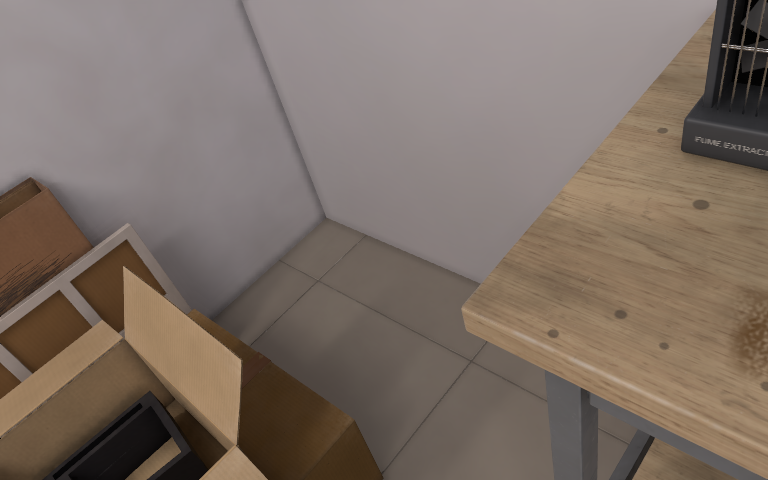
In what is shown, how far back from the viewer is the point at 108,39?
1431 millimetres

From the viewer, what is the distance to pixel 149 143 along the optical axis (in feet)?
5.220

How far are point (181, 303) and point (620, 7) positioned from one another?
1276mm

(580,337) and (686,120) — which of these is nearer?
(580,337)

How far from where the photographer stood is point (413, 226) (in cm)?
183.3

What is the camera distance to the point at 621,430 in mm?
1375

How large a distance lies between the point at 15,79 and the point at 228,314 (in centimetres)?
91.4

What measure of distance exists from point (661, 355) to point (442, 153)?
1.074 metres

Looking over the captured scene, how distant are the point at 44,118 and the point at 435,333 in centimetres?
111.4

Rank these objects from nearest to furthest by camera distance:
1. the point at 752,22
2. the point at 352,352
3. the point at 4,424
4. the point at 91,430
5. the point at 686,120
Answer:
the point at 752,22 < the point at 686,120 < the point at 4,424 < the point at 91,430 < the point at 352,352

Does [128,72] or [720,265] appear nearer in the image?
[720,265]

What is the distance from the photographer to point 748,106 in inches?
24.30

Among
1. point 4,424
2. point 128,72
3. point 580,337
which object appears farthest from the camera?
point 128,72

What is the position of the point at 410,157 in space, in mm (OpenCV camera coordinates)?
(71, -221, 1615)

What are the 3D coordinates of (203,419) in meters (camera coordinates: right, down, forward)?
(-0.341, 0.340, 1.142)

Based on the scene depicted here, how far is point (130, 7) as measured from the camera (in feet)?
4.741

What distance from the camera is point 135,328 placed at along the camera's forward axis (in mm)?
1186

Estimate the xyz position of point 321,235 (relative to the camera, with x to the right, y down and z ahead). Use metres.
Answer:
(-0.220, -0.016, 2.124)

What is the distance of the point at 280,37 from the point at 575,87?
870 millimetres

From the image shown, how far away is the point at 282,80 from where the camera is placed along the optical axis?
178.7 cm

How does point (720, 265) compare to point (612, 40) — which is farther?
point (612, 40)

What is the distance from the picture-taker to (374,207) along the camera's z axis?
1.915m

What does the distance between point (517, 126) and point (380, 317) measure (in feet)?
2.451
